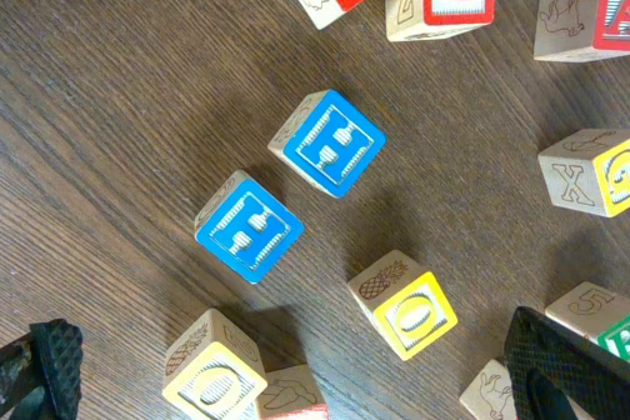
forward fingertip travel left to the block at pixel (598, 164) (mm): 94
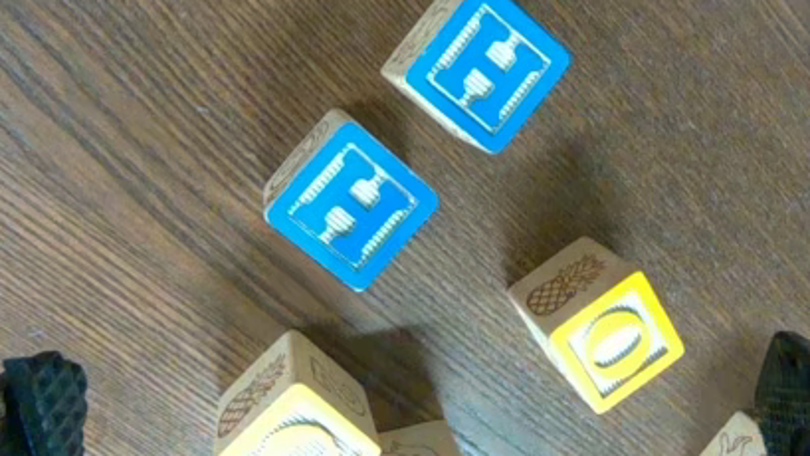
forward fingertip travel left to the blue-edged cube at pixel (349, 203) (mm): 57
